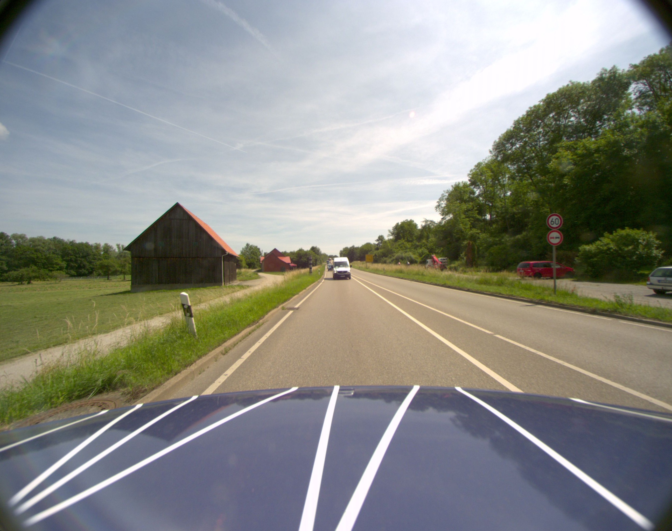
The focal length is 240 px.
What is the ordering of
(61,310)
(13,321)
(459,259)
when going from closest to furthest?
1. (13,321)
2. (61,310)
3. (459,259)

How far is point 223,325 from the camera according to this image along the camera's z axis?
19.5 ft

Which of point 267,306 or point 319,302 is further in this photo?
point 319,302

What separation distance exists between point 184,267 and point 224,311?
2600cm

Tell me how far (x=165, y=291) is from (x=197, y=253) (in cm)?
571

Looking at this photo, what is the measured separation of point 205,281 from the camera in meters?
30.5

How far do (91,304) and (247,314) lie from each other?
23034 mm

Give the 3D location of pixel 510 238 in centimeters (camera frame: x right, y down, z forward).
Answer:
(3491, -585, 4744)

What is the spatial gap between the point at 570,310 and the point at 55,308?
31574mm

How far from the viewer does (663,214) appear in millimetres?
21417

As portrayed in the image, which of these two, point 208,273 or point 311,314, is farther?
point 208,273

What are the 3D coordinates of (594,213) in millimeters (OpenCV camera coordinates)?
(27963, -5898, 25691)

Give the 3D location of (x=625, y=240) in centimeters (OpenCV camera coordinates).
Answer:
(2149, -202, 1759)

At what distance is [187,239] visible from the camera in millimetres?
29926

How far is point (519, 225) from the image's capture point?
172 feet

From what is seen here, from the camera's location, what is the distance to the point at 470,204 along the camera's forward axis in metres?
61.6

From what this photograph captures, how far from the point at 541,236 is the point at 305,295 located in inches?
1626

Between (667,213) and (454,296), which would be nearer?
(454,296)

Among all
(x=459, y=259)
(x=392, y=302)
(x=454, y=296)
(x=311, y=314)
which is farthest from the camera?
(x=459, y=259)

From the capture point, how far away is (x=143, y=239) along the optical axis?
28.7m

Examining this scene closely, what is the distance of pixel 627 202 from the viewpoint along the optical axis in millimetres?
23244

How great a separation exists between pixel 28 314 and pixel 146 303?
22.0 feet

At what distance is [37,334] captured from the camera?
35.2 feet
